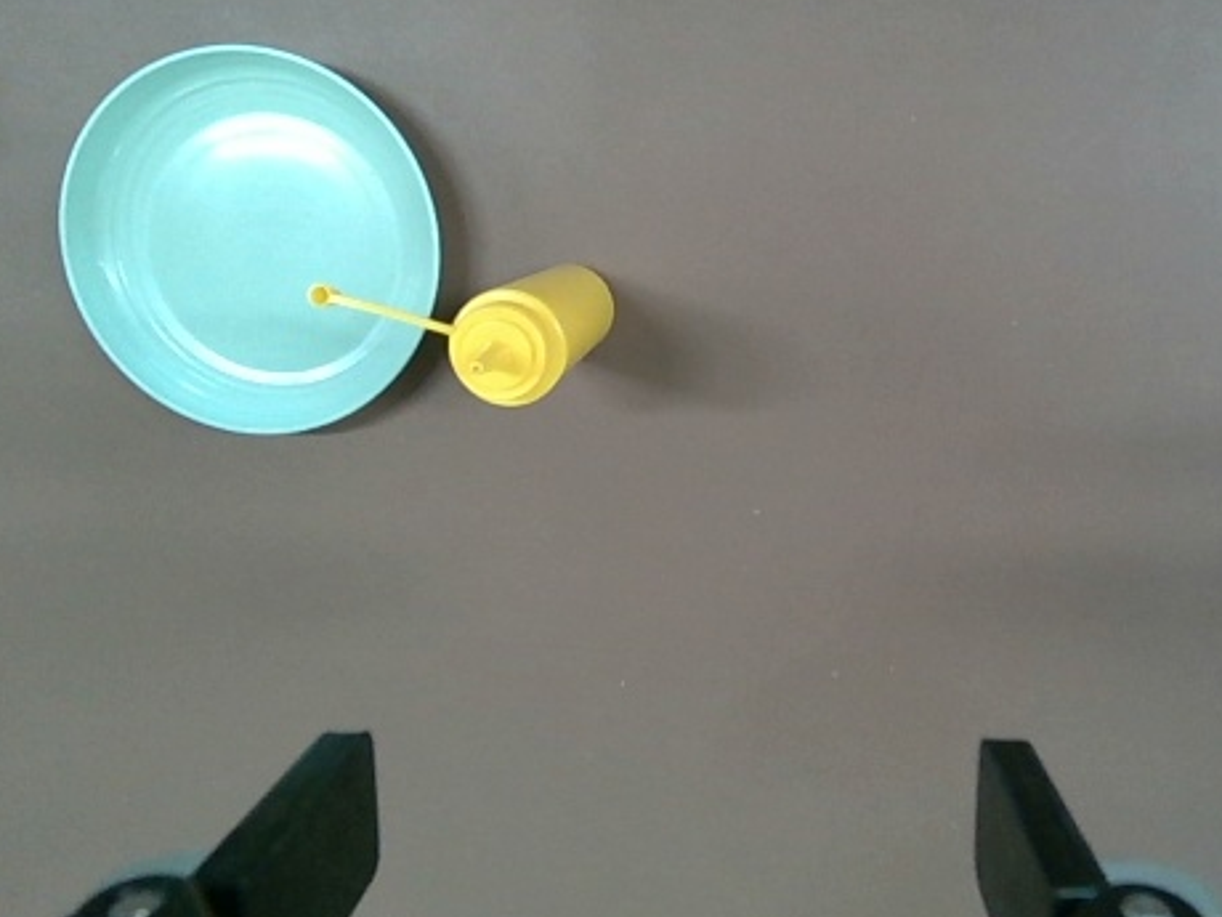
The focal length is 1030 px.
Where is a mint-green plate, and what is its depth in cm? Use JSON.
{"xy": [235, 176], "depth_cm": 53.7}
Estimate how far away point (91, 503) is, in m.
0.584
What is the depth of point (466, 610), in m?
0.588
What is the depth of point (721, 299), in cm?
54.7
